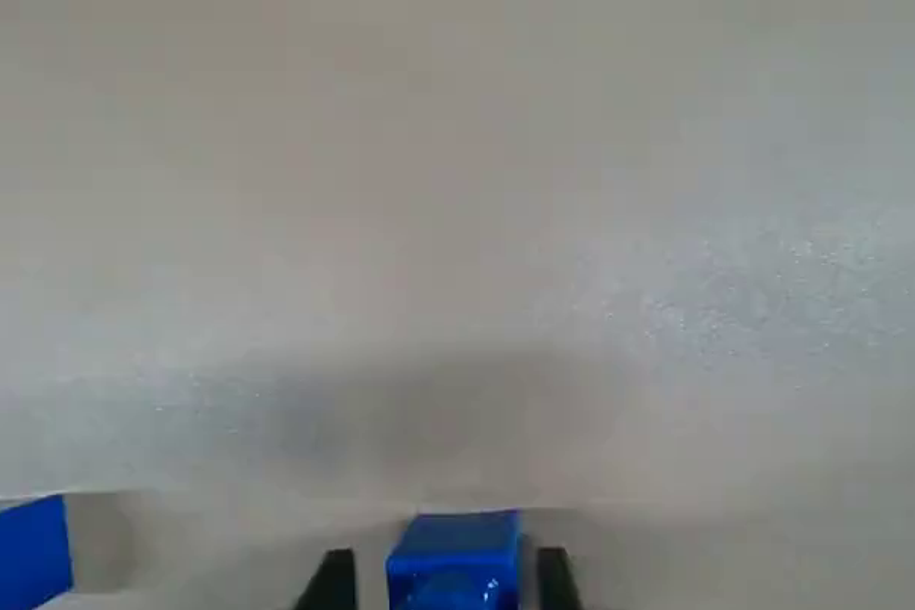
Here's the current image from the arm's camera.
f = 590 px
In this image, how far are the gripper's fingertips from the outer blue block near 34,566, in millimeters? 127 millimeters
